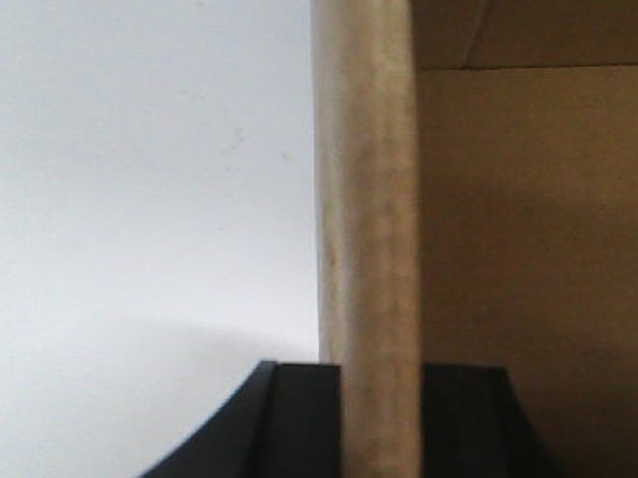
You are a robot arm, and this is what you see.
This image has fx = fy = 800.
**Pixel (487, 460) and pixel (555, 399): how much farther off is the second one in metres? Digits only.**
0.217

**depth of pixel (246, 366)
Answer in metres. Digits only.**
0.391

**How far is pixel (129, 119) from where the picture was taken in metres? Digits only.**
0.441

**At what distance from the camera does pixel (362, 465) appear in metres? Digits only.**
0.085

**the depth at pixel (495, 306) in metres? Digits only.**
0.314

